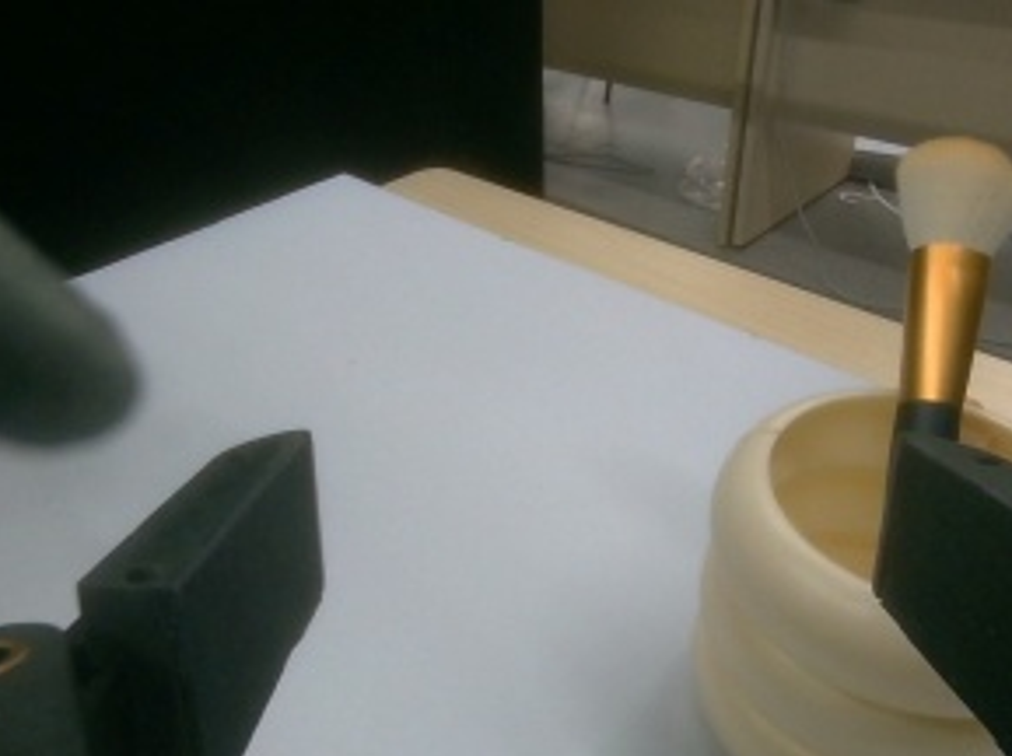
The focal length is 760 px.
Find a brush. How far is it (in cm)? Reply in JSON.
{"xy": [957, 180], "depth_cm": 21.2}
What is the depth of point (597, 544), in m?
0.32
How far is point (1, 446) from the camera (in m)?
0.39
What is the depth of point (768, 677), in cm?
20.7
